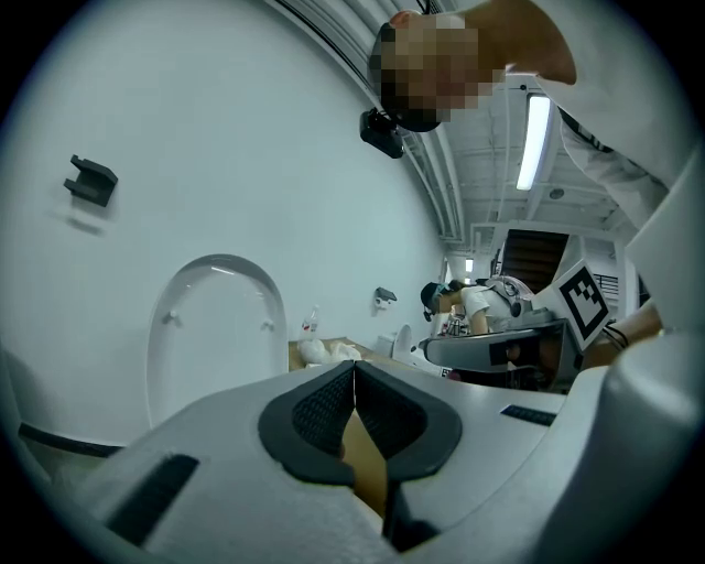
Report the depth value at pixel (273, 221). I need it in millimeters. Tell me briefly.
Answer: Pixel (273, 221) lies at roughly 659 millimetres from the camera.
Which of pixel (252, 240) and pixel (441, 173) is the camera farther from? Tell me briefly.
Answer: In this photo, of pixel (252, 240) and pixel (441, 173), the more distant one is pixel (441, 173).
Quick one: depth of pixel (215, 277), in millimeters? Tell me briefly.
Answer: Pixel (215, 277) appears at a camera distance of 343 millimetres.
